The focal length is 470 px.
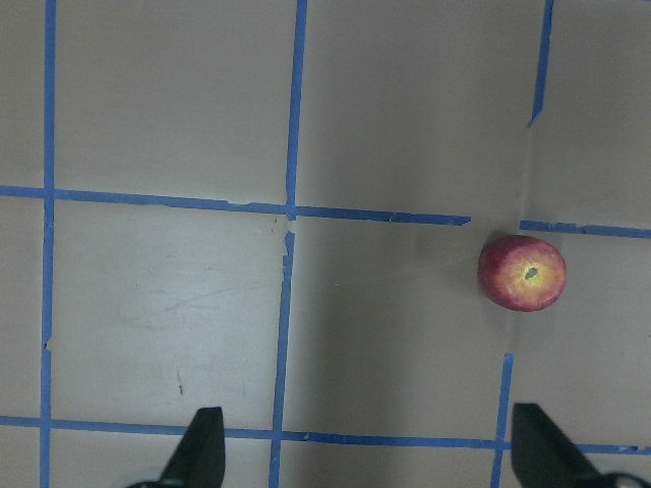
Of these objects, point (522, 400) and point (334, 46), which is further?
point (522, 400)

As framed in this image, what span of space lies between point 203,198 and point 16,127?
0.192 meters

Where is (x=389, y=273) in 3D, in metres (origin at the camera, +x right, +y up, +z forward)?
(0.063, -0.029, 0.487)

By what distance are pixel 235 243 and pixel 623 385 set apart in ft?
1.451

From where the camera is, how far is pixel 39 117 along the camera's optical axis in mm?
458

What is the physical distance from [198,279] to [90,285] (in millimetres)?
109

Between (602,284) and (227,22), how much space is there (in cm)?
46.6

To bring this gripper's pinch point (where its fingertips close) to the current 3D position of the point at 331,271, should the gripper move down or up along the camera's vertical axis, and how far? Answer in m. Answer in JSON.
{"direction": "up", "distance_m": 0.031}

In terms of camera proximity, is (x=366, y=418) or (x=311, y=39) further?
(x=366, y=418)

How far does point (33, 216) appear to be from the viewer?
0.467 metres

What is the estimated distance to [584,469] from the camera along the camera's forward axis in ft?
0.361

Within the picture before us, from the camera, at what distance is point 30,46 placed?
45.0 centimetres

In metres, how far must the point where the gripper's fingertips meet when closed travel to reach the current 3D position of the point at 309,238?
0.328

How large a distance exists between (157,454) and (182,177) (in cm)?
29.3

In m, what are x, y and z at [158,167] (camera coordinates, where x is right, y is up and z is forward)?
(-0.168, 0.078, 0.467)

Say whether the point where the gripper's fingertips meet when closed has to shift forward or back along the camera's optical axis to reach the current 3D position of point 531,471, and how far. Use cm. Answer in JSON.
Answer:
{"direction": "back", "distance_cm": 2.9}

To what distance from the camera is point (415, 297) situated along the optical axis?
1.611 feet

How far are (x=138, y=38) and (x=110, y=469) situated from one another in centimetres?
44.1

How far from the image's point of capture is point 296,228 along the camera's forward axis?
1.570ft

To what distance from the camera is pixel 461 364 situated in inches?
19.70

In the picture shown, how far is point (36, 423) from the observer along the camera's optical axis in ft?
1.606

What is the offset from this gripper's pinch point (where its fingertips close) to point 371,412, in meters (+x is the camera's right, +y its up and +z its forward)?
(0.034, -0.120, 0.342)

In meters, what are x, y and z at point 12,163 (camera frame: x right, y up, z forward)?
(-0.309, 0.081, 0.461)

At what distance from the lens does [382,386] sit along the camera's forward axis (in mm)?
500
